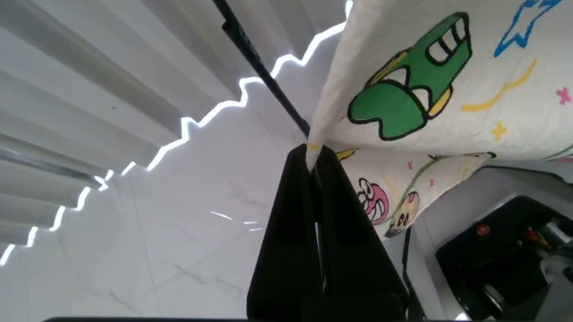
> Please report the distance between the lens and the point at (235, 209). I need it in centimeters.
Maybe 127.7 centimeters.
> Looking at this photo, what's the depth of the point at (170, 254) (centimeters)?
The point at (170, 254) sits about 129.4 centimeters away.
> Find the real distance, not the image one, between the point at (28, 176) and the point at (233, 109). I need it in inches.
Best guess: 38.4 inches.
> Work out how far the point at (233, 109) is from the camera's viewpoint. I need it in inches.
Its depth is about 56.6 inches.
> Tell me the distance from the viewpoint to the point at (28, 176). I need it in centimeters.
Depth: 129.7 centimeters.
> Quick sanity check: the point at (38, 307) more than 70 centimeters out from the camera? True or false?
True
